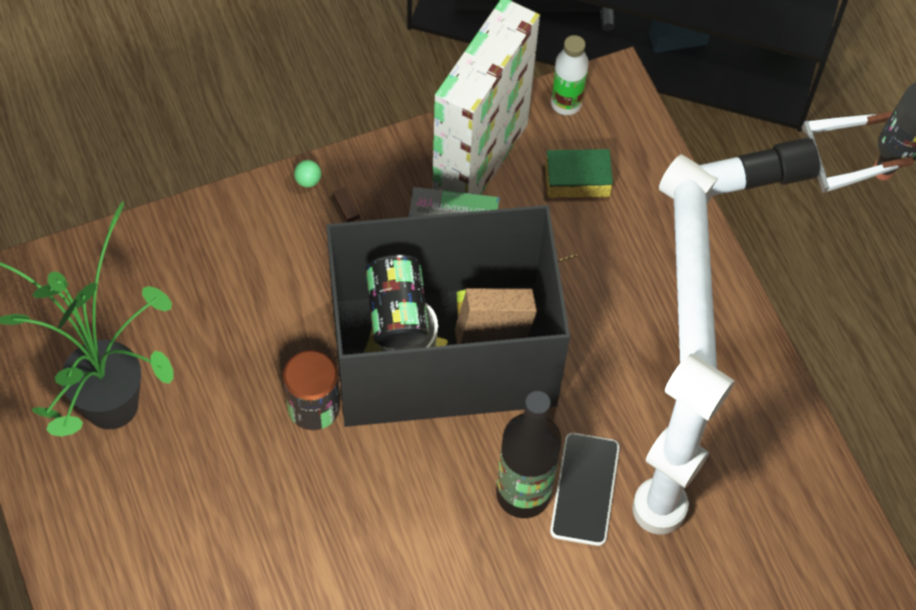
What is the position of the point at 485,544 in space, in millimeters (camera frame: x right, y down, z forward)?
(37, 324, 2457)

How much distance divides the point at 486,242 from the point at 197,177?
4.284ft

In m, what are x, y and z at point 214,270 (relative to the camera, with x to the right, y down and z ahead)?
(-0.354, -0.051, 2.640)

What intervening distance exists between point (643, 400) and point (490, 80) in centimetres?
49.9

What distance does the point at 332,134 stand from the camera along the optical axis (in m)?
3.734

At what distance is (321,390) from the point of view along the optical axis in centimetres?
243.6

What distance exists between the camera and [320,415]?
248.2cm

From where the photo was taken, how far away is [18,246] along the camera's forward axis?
265.0 cm

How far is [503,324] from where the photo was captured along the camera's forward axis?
246.1 centimetres

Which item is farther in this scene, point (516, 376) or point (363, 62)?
point (363, 62)

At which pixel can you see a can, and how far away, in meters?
[397,301], 2.400 meters

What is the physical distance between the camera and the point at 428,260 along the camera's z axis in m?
2.541

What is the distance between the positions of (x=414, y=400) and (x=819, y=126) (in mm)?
656

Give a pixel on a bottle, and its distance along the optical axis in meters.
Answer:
[529, 459], 2.304 meters

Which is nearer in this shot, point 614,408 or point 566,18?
point 614,408

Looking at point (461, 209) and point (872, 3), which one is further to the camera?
point (872, 3)

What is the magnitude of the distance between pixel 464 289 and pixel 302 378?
0.312 metres

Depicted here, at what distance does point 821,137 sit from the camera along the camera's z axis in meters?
3.762

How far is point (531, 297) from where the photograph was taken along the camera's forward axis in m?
2.460
